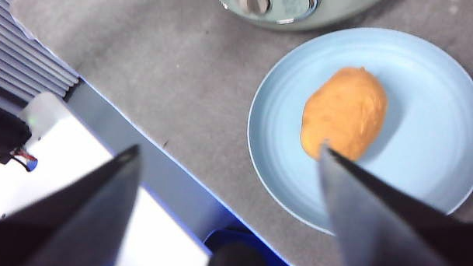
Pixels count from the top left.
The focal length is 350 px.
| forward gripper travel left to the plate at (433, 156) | 5 inches |
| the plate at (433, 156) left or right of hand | Right |
